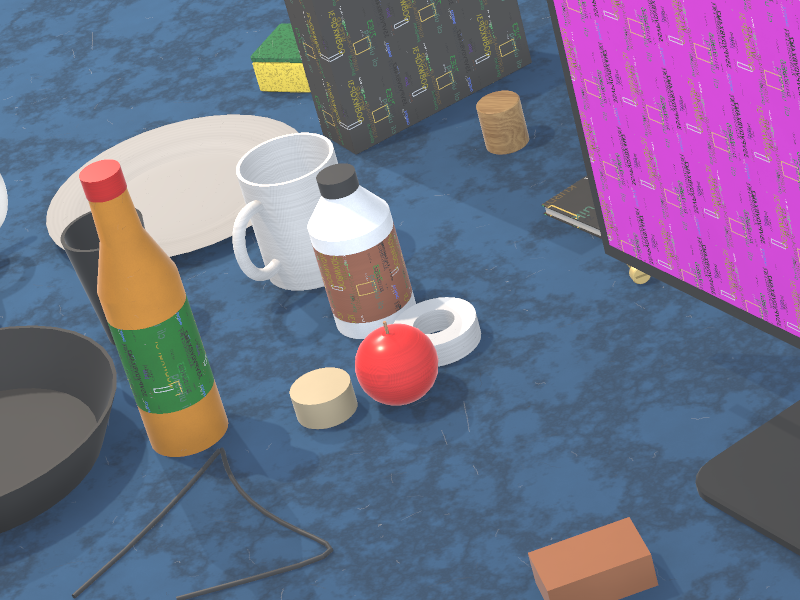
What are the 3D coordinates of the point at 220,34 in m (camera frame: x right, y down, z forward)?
(-0.171, -0.253, 2.553)

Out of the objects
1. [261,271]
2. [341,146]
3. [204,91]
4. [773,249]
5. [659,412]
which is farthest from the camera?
[204,91]

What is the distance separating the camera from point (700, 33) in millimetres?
1656

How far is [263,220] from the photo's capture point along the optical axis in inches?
82.70

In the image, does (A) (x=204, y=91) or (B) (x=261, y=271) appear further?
(A) (x=204, y=91)

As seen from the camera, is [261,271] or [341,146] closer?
[261,271]

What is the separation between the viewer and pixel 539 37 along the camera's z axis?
239.3 cm

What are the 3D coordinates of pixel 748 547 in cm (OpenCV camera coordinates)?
(22.5, 16.0, 173.0)

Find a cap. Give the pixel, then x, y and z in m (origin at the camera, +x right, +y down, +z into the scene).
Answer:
(323, 398), at (-0.056, 0.072, 1.950)

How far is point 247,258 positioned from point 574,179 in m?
0.28

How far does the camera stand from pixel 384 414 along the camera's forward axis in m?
1.96

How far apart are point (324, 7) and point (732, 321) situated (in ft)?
1.59

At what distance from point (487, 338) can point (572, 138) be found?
0.938 ft

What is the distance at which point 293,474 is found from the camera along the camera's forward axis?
1.92 m

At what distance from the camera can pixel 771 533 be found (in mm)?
1725

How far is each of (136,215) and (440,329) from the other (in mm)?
270

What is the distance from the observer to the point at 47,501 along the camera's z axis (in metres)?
1.95

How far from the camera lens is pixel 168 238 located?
2.24m
